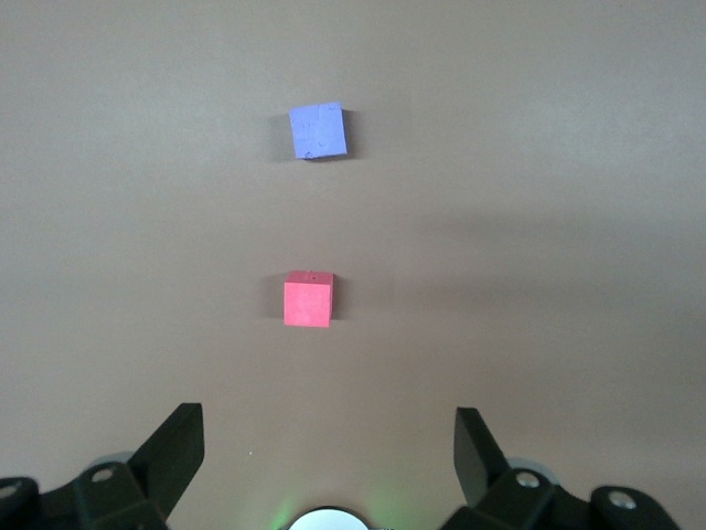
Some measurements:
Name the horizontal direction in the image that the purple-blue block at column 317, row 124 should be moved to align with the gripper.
Right.
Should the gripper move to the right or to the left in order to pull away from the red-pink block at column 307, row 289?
Right.
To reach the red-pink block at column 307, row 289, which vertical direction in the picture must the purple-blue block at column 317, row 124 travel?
Down.
